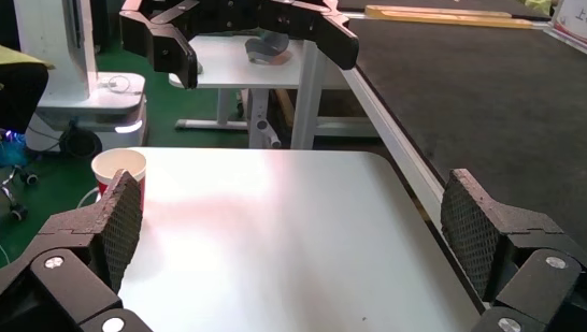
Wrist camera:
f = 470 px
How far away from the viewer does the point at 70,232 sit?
0.109 m

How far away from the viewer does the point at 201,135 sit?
2.610 m

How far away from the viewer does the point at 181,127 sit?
2.642 m

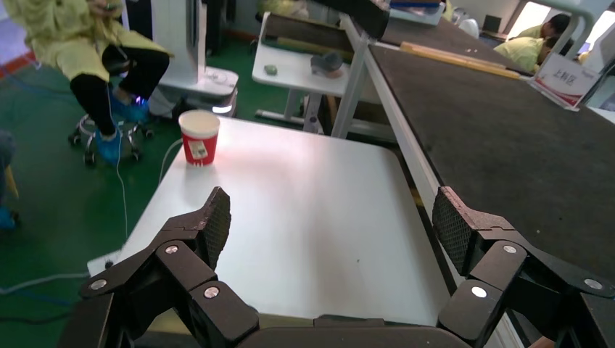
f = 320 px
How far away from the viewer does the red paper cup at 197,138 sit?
0.651 m

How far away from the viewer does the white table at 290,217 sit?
0.653 m

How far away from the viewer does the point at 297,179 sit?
0.759 m

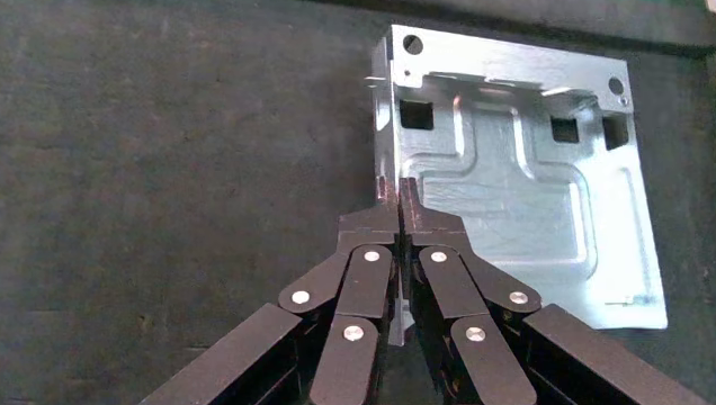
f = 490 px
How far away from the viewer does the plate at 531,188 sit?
0.188 m

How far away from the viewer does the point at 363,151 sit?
0.202 m

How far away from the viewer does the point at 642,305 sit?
0.182 m

